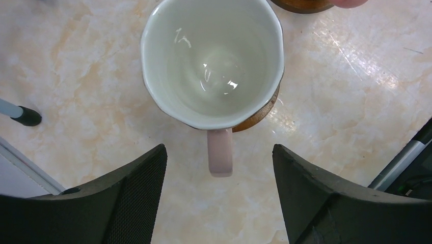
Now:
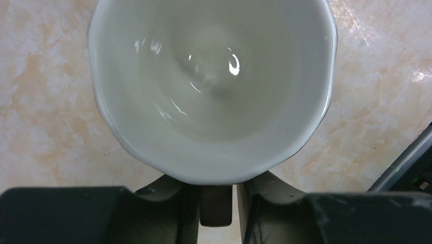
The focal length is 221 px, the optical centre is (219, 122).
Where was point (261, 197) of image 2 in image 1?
on the gripper
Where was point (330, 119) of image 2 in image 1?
[322, 127]
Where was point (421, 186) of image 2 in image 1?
[406, 193]
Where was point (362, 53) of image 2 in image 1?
[348, 74]
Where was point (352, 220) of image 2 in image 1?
on the gripper
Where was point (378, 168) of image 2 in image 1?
[368, 175]
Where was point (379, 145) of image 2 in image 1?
[367, 153]
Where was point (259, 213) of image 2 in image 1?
on the gripper
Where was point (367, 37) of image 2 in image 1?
[351, 62]
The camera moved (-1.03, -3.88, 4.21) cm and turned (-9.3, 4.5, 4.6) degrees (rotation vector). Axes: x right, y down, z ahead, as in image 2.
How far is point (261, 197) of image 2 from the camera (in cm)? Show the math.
Match in image 1: it moves with the camera, so can't triangulate
Depth by eye ~ 6.4 cm
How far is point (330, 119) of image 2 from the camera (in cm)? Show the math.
Match in image 1: (322, 127)
Lens distortion: small
Without the rotation = (322, 127) rotated by (9.3, -4.5, -4.6) degrees = (301, 84)
Shift in y = 84 - 119 = -35 px
Pixels from centre = 84 - 122 = -38 px
Depth = (focal length * move down - pixels from centre * move ahead) / shift = (221 * (-3.88) - (-38) * 4.21) / (-35) = (-857.48 - (-159.98)) / (-35) = -697.5 / (-35) = 19.9 cm
